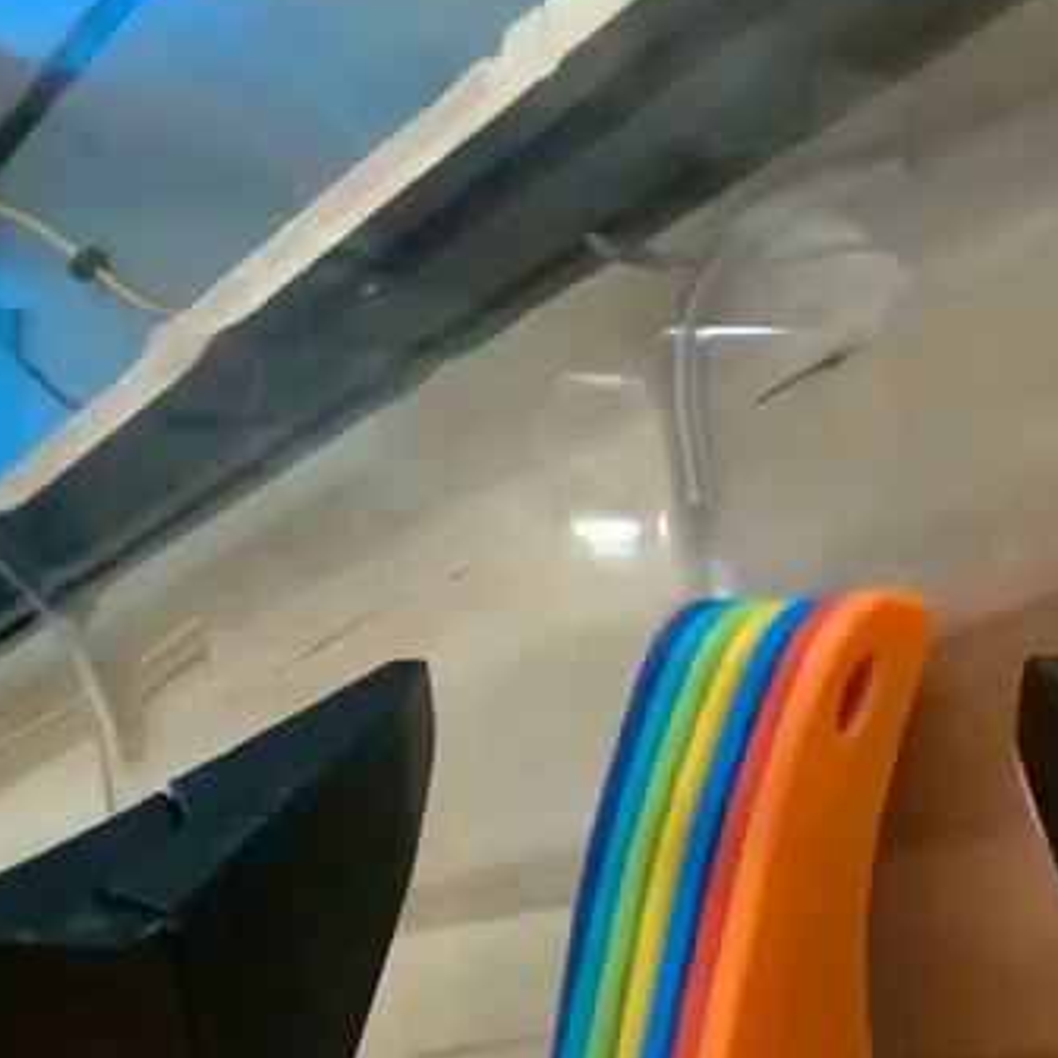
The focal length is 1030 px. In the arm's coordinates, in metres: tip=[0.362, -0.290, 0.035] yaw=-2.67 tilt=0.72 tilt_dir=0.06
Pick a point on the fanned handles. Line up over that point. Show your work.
Fanned handles: at (773, 785)
Spot straight below the gripper: (737, 701)
Error right in the picture ≈ 0.008 m
Error up in the picture ≈ -0.005 m
Picture right, in the arm's axes = (cos(yaw), sin(yaw)) = (cos(-2.67), sin(-2.67)) = (-0.891, -0.454)
Picture up, in the arm's axes = (-sin(yaw), cos(yaw)) = (0.454, -0.891)
Move = error right × picture right + error up × picture up = 0.008 × (-0.891, -0.454) + (-0.005) × (0.454, -0.891) = (-0.009, 0.001) m
New position = tip + move = (0.362, -0.290) + (-0.009, 0.001) = (0.353, -0.289) m
Length of the move = √((-0.009)² + 0.001²) = 0.009 m
Lined up before the move (within 0.02 m)? 0.009 < 0.02, so yes
